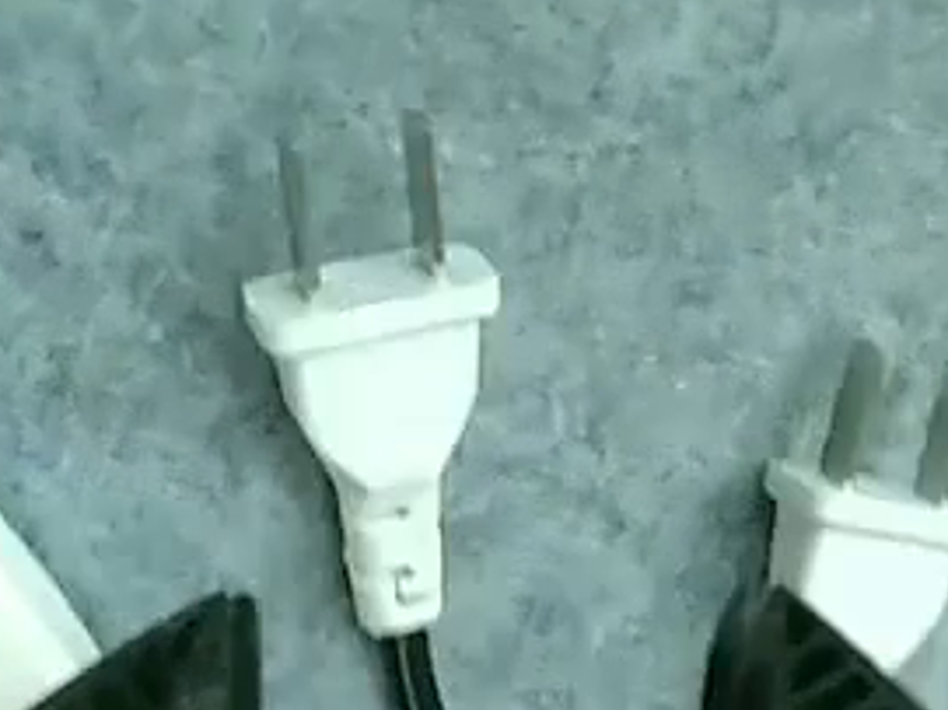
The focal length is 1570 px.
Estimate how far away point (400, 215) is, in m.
0.16
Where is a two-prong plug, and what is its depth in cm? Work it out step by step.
Location: (365, 334)
Edge pixels: (291, 409), (478, 340)
Size in the image = sqrt((478 - 291)**2 + (409 - 340)**2) = 199 px
Actual size ~ 2.0 cm
Depth = focal length * actual size / size in the image = 1570 * 2.0 / 199 = 15.8 cm
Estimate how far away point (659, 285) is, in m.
0.17
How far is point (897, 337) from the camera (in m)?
0.18
